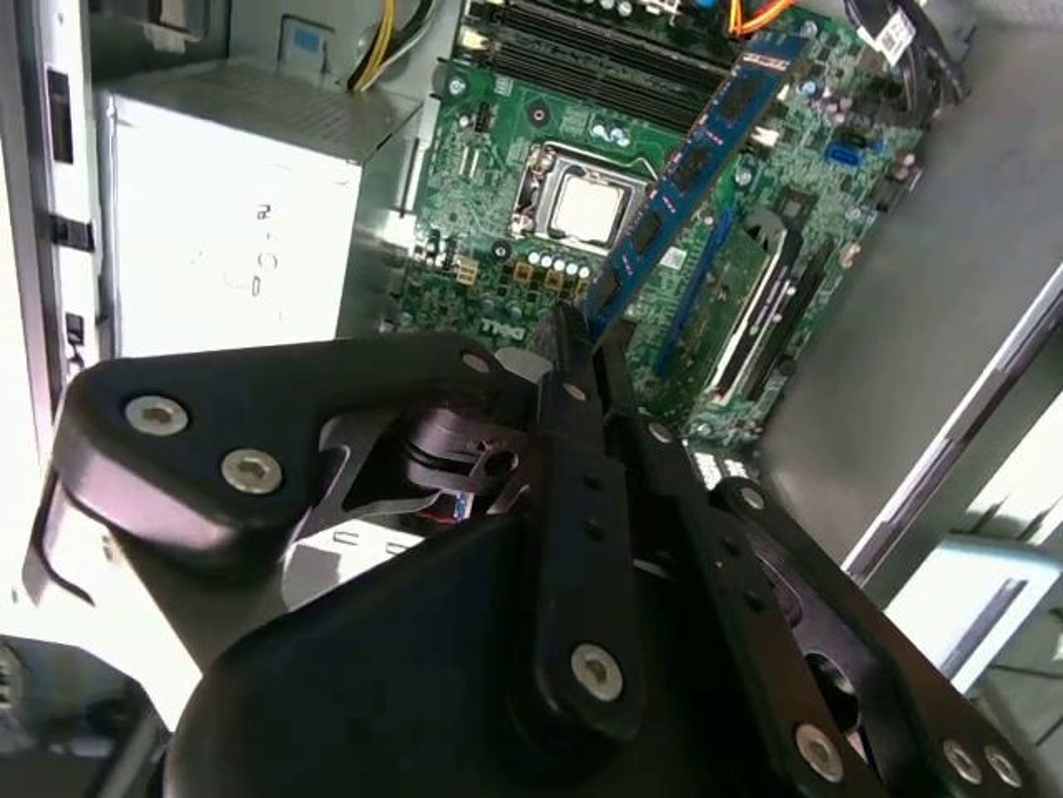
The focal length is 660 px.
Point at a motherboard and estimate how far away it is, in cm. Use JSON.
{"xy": [570, 100], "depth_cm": 32.9}
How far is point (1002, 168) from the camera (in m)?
0.283
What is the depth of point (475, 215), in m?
0.359
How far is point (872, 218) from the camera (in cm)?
35.9
